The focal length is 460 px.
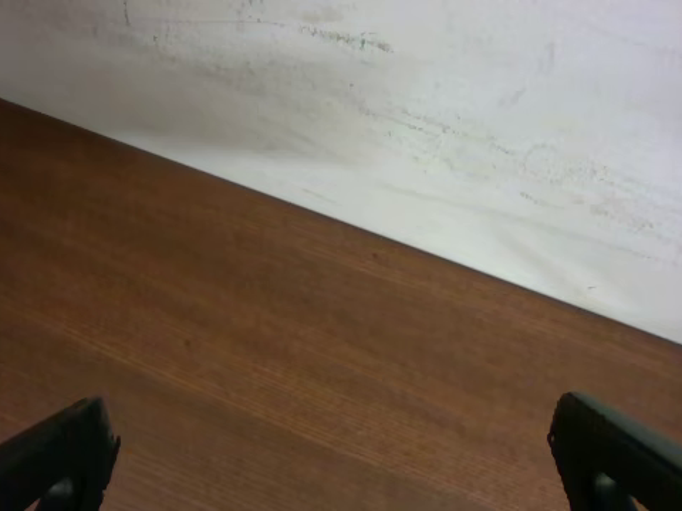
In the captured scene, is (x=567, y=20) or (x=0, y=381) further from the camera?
(x=0, y=381)

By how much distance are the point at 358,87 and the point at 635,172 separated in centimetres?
13.0

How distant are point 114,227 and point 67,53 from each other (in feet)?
0.390

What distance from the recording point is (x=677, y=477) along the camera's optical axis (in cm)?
6.3

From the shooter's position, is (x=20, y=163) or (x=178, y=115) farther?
(x=20, y=163)

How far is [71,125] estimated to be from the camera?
366mm

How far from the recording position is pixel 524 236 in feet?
0.922

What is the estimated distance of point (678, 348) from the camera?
331 millimetres

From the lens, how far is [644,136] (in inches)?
7.27

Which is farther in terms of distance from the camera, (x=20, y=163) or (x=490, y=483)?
(x=20, y=163)

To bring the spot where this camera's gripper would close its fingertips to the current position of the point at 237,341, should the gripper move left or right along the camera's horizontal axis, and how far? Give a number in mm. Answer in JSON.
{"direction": "left", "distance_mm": 69}

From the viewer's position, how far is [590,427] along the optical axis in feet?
0.271

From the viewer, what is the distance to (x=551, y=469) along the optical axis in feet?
0.972

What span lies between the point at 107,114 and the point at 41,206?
8.5 cm

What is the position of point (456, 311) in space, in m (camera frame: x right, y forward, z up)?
(0.082, 0.330, -0.040)

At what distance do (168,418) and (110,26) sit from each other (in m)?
0.232

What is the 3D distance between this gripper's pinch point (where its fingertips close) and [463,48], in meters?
0.149

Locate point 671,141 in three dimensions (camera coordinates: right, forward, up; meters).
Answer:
(0.131, 0.182, 0.045)

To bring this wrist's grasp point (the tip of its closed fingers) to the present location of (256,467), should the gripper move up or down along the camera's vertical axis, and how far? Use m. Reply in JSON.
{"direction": "down", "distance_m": 0.099}

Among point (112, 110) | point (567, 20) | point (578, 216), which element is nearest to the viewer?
point (567, 20)

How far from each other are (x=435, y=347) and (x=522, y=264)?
8.1 cm

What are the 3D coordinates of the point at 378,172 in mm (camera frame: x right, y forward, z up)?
(22, 275, 49)

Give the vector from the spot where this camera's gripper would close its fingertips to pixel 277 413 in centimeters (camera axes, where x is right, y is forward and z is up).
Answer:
(-4.0, 20.3, -6.9)

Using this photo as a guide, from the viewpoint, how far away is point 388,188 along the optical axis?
287 mm

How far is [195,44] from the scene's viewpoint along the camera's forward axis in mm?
231

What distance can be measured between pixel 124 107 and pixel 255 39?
0.148 m

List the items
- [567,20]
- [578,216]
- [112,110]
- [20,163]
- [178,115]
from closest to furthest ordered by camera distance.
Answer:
[567,20], [578,216], [178,115], [112,110], [20,163]
